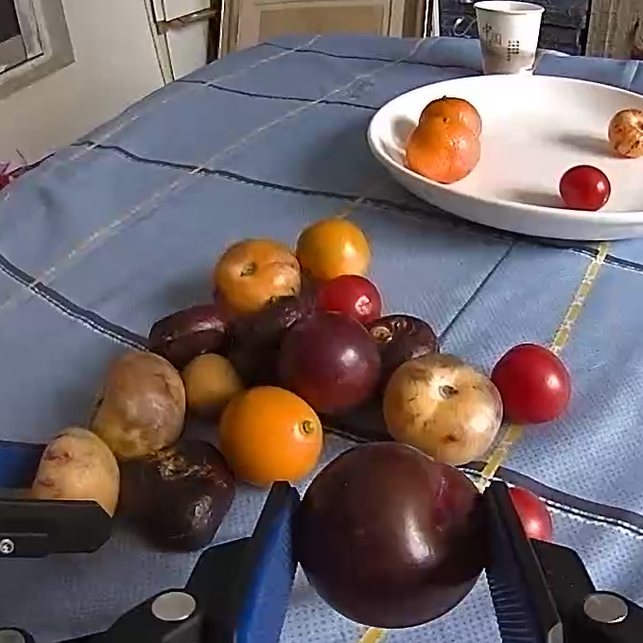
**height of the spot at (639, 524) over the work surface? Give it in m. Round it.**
It's 0.00 m up.

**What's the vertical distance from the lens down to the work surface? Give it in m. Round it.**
The camera is at 0.18 m.

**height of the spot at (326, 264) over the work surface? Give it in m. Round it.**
It's 0.02 m up.

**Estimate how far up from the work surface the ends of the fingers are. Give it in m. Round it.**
I'd estimate 0.07 m.

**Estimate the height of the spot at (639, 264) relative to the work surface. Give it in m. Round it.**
It's 0.00 m up.

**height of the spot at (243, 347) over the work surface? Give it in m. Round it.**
It's 0.03 m up.

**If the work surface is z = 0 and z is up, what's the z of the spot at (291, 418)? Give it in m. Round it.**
It's 0.03 m up.

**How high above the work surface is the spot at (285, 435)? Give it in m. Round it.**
It's 0.03 m up.

